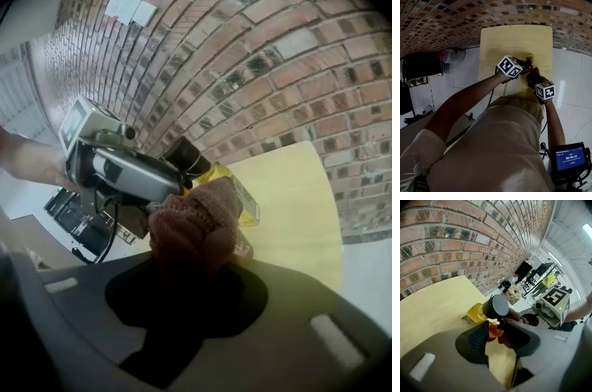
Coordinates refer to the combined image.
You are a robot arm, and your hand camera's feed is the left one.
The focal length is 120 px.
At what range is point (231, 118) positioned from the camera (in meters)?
0.34

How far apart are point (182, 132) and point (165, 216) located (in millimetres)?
509

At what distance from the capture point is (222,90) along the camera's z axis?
0.28m

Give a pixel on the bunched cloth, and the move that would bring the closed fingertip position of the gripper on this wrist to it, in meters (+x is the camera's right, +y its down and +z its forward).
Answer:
(196, 218), offset (0.014, -0.035, -0.037)

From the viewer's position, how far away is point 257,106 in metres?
0.27

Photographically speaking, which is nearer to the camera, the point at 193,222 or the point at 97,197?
the point at 193,222

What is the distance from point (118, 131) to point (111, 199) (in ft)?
0.32

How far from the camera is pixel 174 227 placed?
0.07 metres

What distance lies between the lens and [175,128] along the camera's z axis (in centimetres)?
47.5

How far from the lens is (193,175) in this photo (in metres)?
0.13

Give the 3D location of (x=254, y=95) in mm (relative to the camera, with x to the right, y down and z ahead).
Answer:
(177, -293, 254)

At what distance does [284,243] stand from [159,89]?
2.004 ft

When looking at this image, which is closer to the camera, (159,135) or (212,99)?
(212,99)

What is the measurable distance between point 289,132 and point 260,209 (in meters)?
0.28

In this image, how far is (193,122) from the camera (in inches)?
16.46

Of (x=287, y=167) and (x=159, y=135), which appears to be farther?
(x=159, y=135)

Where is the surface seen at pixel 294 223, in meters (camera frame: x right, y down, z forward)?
(0.169, 0.049, 0.163)

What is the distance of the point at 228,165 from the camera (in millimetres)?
496
